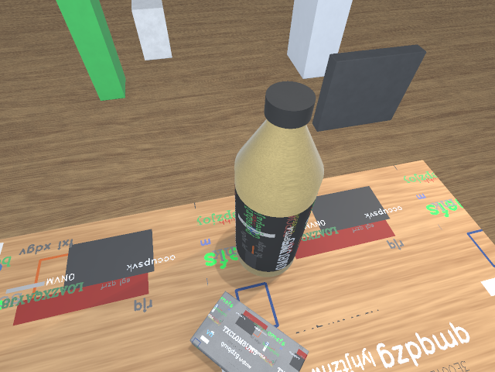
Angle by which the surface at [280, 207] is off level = 90 deg
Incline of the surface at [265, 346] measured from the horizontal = 0 deg
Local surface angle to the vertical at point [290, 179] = 28 deg
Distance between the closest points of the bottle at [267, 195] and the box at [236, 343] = 0.036 m
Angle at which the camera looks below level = 52 deg
